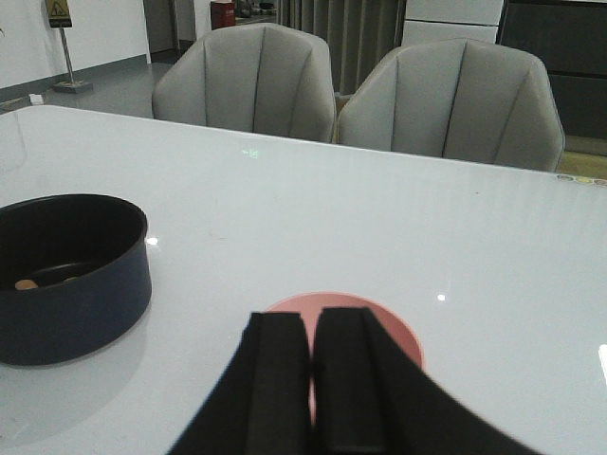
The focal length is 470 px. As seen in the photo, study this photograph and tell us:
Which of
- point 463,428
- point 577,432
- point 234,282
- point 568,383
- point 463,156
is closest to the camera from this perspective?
point 463,428

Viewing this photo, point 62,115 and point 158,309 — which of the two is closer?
point 158,309

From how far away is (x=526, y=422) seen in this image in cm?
36.7

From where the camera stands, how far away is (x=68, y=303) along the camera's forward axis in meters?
0.378

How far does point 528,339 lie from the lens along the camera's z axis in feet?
1.476

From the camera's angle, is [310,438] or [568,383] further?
[568,383]

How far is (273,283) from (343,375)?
42.8cm

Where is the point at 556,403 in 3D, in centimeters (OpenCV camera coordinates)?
(20.8, 15.2, 38.4)

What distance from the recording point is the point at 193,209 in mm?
664

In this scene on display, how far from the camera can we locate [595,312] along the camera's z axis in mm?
489

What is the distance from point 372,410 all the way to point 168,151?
2.742ft

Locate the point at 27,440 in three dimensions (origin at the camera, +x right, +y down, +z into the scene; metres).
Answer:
(-0.198, 0.163, 0.341)

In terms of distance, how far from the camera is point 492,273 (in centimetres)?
54.4

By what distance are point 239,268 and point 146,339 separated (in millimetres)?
137

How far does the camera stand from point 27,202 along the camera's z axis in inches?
18.86

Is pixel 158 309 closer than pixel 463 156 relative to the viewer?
Yes

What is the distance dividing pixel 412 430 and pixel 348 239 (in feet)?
1.752

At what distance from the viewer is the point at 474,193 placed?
0.729 meters

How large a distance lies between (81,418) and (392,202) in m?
0.490

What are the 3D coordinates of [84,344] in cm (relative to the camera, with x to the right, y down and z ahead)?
(-18.6, 11.1, 40.6)

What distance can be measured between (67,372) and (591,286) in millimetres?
540

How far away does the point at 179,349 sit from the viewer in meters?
0.424

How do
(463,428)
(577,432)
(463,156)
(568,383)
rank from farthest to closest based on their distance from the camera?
(463,156) > (568,383) > (577,432) > (463,428)
